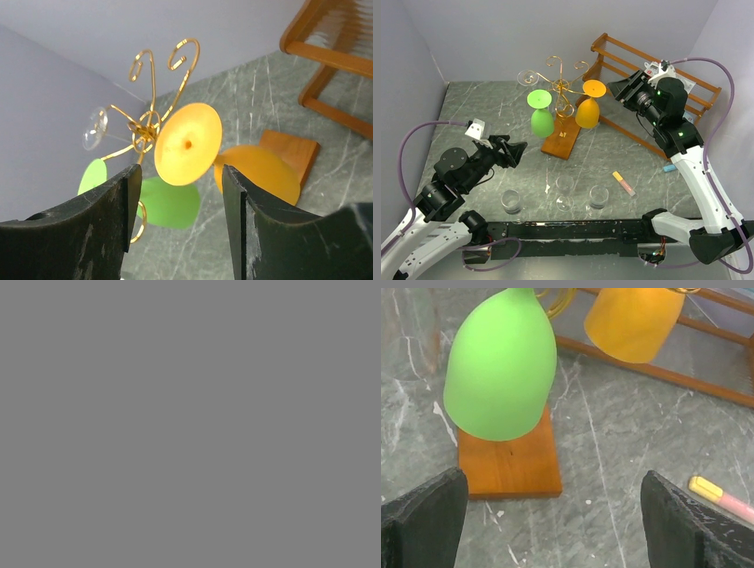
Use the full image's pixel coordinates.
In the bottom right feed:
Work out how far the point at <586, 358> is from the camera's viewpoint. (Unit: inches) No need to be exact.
The depth is 26 in.
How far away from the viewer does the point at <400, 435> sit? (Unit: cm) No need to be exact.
Its depth is about 48 cm.
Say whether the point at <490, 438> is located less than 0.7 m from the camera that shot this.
yes
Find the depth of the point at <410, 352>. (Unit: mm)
The depth is 538 mm.
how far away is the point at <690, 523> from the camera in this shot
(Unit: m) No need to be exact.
Approximately 0.09 m.
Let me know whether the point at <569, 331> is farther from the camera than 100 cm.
no
